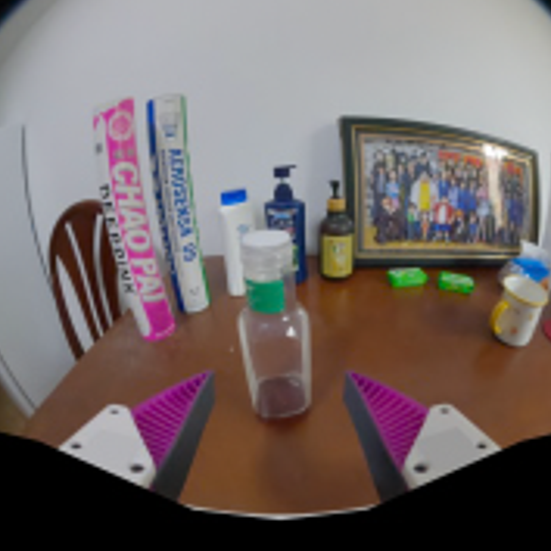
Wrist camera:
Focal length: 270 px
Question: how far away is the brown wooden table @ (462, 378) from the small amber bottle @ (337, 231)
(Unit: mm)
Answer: 344 millimeters

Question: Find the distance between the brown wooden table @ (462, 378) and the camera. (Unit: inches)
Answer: 11 inches

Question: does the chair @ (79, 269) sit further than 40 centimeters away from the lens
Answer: yes

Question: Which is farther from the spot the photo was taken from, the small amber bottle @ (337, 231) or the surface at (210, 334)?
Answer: the small amber bottle @ (337, 231)

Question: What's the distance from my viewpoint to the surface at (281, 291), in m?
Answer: 0.21 meters

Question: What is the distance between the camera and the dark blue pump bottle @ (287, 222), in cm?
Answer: 50 centimeters

